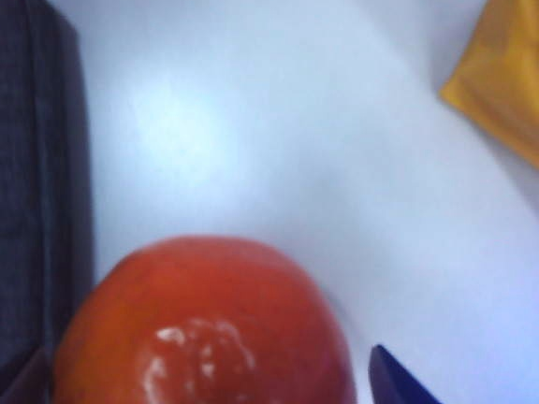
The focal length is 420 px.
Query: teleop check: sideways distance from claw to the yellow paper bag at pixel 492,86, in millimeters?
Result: 82 millimeters to the right.
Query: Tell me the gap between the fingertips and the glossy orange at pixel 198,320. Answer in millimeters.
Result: 9 millimeters.
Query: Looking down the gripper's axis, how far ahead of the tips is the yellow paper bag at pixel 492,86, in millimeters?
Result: 62 millimeters.
